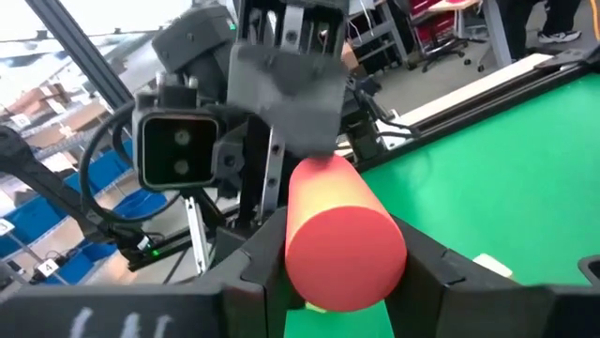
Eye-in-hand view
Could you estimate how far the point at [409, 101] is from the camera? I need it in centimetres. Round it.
Somewhere near 295 cm.
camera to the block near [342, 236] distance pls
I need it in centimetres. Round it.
The camera is 7 cm from the block near [342, 236].
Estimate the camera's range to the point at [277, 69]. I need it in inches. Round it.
It's about 5 in away.
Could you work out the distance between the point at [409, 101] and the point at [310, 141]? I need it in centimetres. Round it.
approx 309 cm
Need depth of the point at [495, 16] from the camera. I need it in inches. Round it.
Its depth is about 86 in.
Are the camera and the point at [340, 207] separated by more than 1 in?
yes
